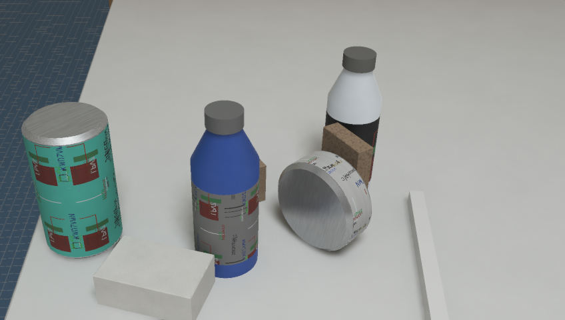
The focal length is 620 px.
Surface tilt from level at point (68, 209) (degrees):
90
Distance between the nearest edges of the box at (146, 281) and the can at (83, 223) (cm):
2.2
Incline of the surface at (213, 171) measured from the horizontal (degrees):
64
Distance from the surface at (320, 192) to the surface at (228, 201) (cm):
8.5
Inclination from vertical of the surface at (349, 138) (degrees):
90
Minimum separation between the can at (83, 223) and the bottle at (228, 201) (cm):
7.0
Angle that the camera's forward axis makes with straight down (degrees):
57
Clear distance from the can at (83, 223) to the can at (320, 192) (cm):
14.1
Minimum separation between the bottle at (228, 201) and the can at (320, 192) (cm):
3.3
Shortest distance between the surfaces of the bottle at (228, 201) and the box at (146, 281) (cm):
0.6
